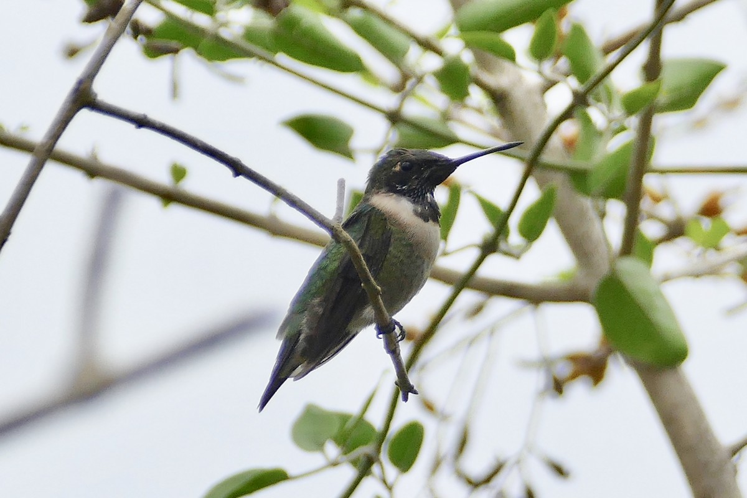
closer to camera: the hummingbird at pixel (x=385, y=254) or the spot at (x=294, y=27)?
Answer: spot at (x=294, y=27)
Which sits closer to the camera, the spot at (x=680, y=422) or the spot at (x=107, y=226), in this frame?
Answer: spot at (x=107, y=226)
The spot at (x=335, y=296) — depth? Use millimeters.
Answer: 298
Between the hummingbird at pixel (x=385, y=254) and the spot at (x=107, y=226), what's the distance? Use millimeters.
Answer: 109
